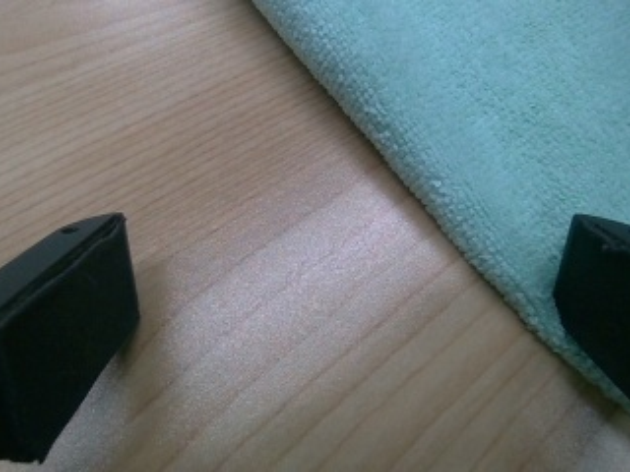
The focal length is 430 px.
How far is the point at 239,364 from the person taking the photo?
9.1 cm

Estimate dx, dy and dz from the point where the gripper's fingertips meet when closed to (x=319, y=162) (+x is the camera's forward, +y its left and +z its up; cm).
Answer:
(0.0, 0.9, 2.1)

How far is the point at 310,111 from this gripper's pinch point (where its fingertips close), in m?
0.039

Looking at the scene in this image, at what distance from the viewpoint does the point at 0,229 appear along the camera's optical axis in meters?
0.102

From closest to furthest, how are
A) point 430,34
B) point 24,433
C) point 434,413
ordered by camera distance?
point 24,433 → point 434,413 → point 430,34

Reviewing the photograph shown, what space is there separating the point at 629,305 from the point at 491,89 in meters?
0.060

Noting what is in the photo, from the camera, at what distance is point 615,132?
0.100m

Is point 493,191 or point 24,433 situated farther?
point 493,191

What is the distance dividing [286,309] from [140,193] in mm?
47

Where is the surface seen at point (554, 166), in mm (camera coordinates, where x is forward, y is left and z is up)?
(96, -54, 16)

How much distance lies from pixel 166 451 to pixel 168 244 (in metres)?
0.045

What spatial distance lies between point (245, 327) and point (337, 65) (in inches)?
2.51

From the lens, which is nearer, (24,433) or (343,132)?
(24,433)

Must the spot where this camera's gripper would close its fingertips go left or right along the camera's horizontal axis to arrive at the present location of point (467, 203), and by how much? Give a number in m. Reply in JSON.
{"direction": "right", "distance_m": 0.022}

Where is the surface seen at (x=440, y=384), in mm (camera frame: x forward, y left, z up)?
(91, -27, -32)

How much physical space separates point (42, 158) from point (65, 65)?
3.2 cm

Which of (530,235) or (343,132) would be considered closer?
(530,235)

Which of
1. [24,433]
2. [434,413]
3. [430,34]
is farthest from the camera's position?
[430,34]

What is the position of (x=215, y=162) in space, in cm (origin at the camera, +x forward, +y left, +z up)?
(11.1, 2.6, 1.9)

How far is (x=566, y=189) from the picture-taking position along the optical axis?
94 millimetres

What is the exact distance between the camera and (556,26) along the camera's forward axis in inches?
4.53

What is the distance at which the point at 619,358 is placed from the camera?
71mm

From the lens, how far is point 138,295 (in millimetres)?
97

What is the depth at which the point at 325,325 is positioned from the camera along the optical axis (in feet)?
0.312

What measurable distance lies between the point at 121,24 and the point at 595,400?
0.526 feet

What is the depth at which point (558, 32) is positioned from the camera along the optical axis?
0.374 ft

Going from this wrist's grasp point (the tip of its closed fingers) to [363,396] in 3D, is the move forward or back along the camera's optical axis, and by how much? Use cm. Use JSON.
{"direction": "back", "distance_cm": 2.2}
